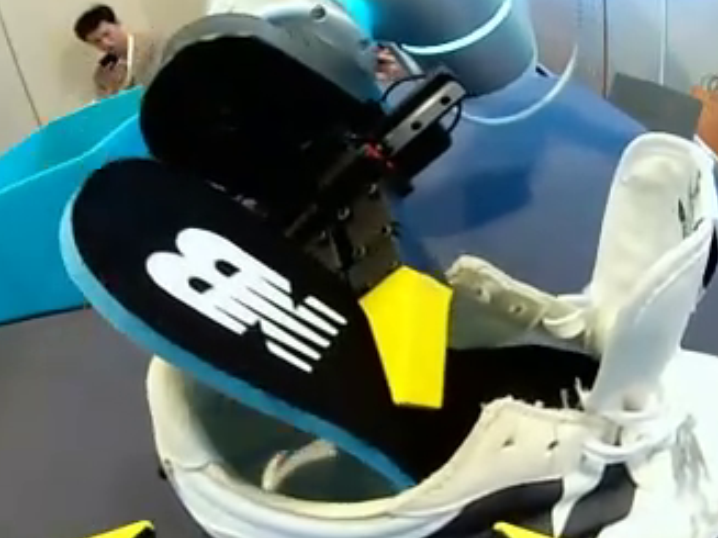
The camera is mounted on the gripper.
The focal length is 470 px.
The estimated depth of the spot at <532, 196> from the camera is 44.4 cm.
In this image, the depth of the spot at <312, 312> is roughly 12.6 cm.
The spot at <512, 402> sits 11.6 cm from the camera.
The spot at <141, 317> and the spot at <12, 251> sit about 38.4 cm from each other.
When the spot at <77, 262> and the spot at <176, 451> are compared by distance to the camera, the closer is the spot at <77, 262>.
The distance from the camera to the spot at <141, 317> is 8.3 cm.
